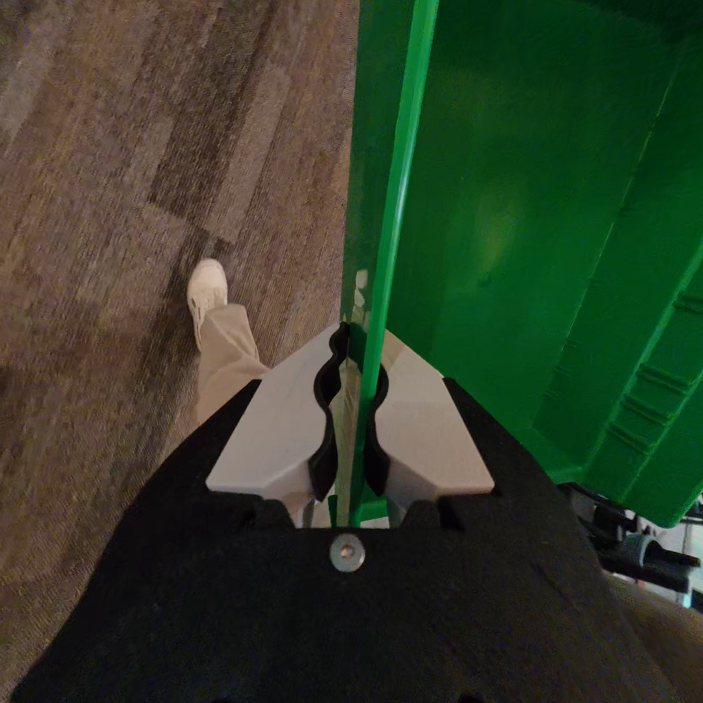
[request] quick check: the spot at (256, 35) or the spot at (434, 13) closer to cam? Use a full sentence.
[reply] Comparing the spot at (256, 35) with the spot at (434, 13), the nearer to the camera is the spot at (434, 13).
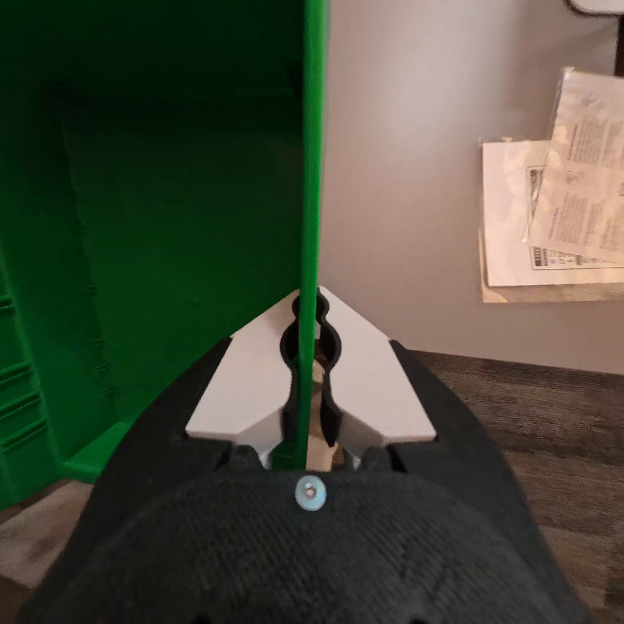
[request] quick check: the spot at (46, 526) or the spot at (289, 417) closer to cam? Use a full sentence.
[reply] Comparing the spot at (46, 526) with the spot at (289, 417), the nearer to the camera is the spot at (289, 417).
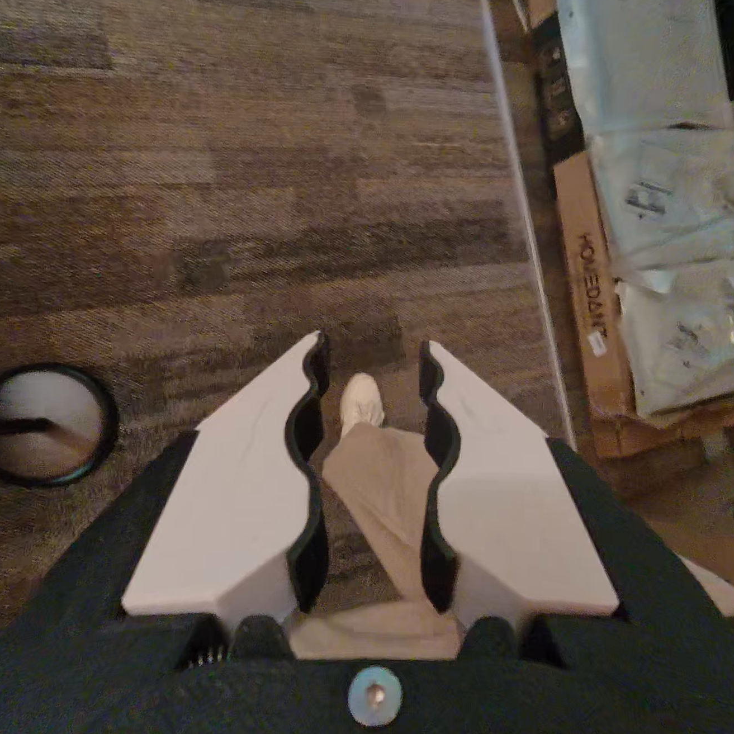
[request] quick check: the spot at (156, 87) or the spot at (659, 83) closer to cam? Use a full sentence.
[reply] Comparing the spot at (156, 87) with the spot at (659, 83), the nearer to the camera is the spot at (156, 87).
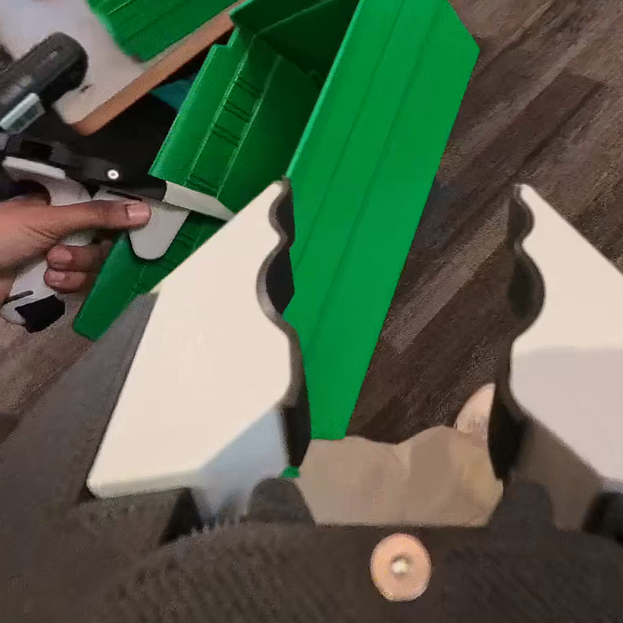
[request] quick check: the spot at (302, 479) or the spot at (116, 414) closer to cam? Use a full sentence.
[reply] Comparing the spot at (302, 479) with the spot at (116, 414), the nearer to the camera is the spot at (116, 414).
